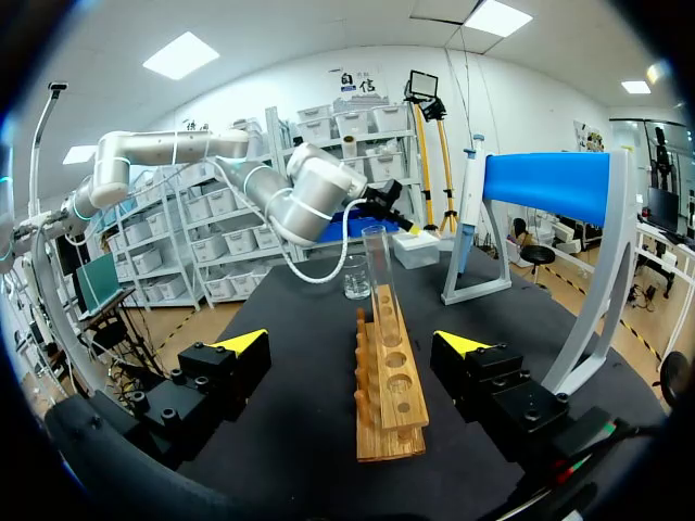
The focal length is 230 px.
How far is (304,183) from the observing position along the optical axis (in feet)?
1.393

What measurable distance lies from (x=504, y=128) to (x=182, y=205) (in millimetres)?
3860

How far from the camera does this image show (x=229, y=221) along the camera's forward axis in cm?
237.9

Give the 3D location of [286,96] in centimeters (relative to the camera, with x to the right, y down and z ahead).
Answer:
(-71.8, -172.8, 198.5)

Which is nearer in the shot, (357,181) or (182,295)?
(357,181)

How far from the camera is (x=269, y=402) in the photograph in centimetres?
25.3

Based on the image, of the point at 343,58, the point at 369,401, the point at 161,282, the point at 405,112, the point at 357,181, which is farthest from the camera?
the point at 161,282

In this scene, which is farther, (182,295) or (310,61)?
(182,295)

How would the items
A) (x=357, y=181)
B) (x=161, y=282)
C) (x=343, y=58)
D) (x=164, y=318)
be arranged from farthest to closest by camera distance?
(x=161, y=282), (x=164, y=318), (x=343, y=58), (x=357, y=181)

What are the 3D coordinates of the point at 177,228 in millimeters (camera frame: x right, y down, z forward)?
(-1999, -300, 2055)

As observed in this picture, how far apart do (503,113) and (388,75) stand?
152.0 centimetres

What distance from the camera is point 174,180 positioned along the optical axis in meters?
1.861

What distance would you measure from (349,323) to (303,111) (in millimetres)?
1920

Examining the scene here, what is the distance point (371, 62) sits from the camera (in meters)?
1.865

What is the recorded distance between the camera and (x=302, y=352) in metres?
0.355

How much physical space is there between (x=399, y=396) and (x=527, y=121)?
3520 mm

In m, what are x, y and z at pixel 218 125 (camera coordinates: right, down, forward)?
(-1.570, -1.524, 2.045)

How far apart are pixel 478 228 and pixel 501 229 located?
7.827 ft

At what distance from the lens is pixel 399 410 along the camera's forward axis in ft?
0.479

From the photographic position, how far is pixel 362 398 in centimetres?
17.7

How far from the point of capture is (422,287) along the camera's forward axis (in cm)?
49.3

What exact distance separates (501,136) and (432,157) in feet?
3.499

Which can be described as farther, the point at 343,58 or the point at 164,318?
the point at 164,318
